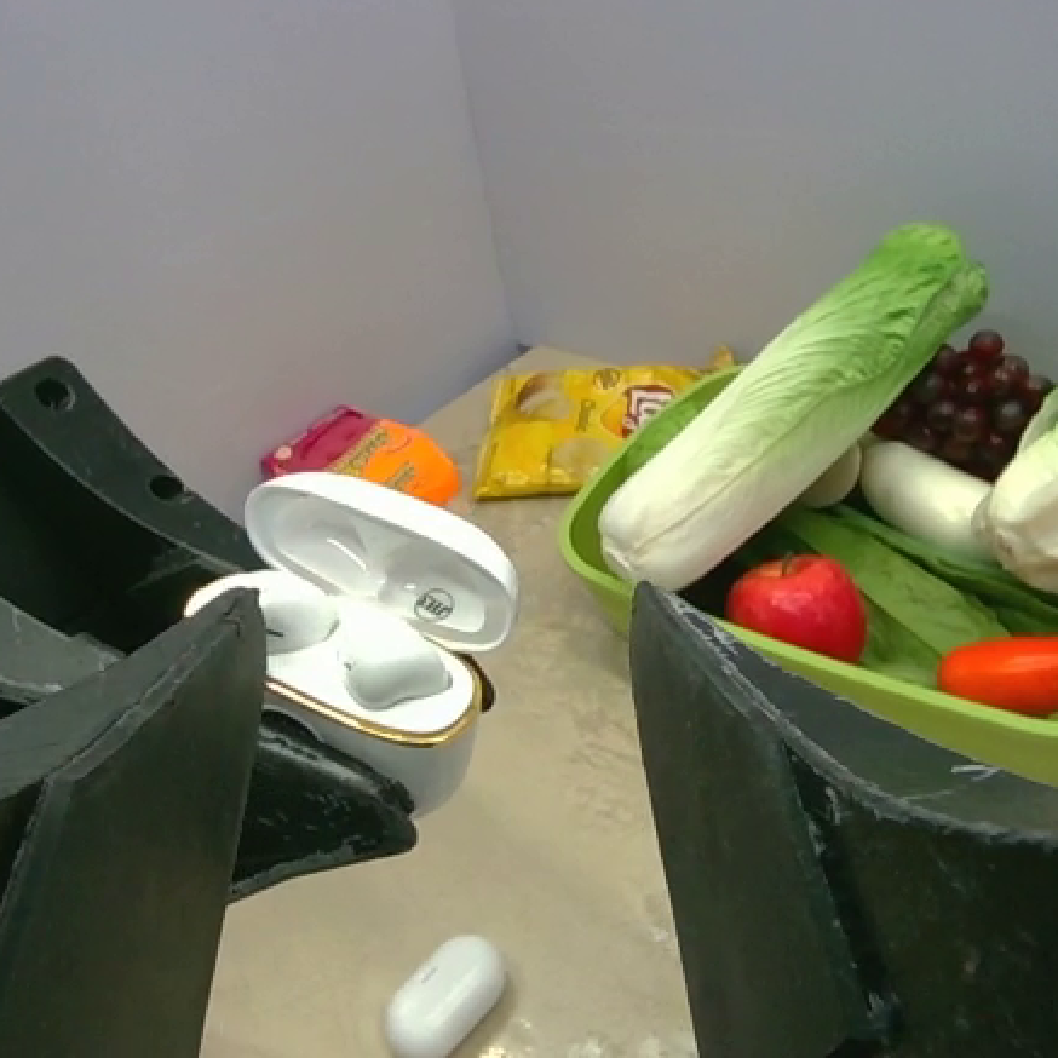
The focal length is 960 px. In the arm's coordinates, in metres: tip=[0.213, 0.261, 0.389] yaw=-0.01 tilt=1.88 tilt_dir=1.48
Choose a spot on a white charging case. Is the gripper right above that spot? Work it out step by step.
White charging case: at (366, 543)
Where the gripper would land: (459, 657)
Offset right in the picture ≈ -0.012 m
Offset up in the picture ≈ 0.016 m
Picture right, in the arm's axes = (cos(yaw), sin(yaw)) = (cos(-0.01), sin(-0.01)) = (1.000, -0.010)
Picture up, in the arm's axes = (-sin(yaw), cos(yaw)) = (0.010, 1.000)
Move = offset right × picture right + offset up × picture up = -0.012 × (1.000, -0.010) + 0.016 × (0.010, 1.000) = (-0.012, 0.016) m
Target = tip + move = (0.213, 0.261) + (-0.012, 0.016) = (0.201, 0.277) m
Length of the move = √((-0.012)² + 0.016²) = 0.02000 m
Lined up (within 0.02 m)? 0.02000 ≥ 0.02, so no
